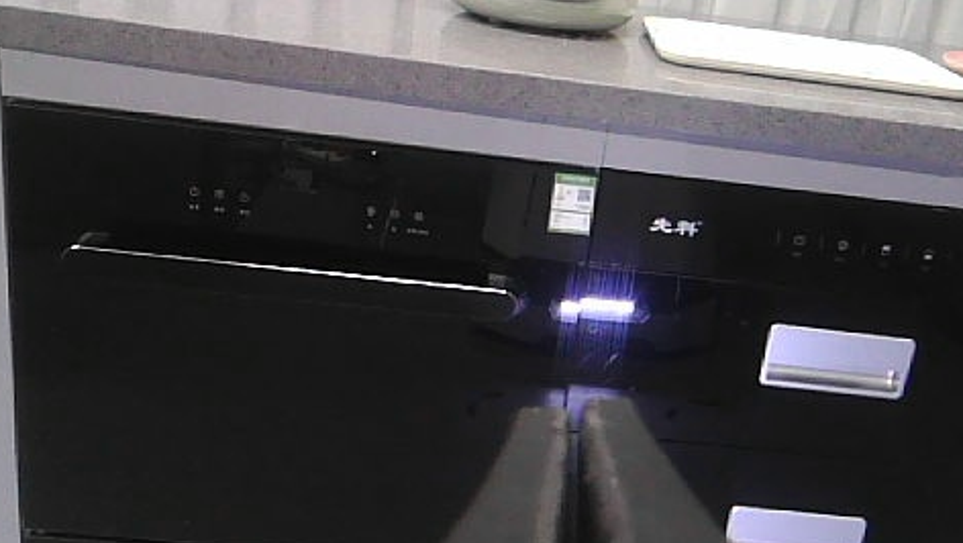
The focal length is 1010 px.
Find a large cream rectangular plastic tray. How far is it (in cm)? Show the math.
Location: (686, 43)
Edges: (651, 37), (959, 76)
Apparent size = √((959 - 651)² + (76 - 37)²) = 310 px
Physical size ≈ 38.2 cm
Depth = focal length · physical size / apparent size = 1010 · 38.2 / 310 = 124.5 cm
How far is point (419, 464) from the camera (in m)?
1.144
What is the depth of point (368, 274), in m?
1.059
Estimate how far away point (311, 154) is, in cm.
101.7
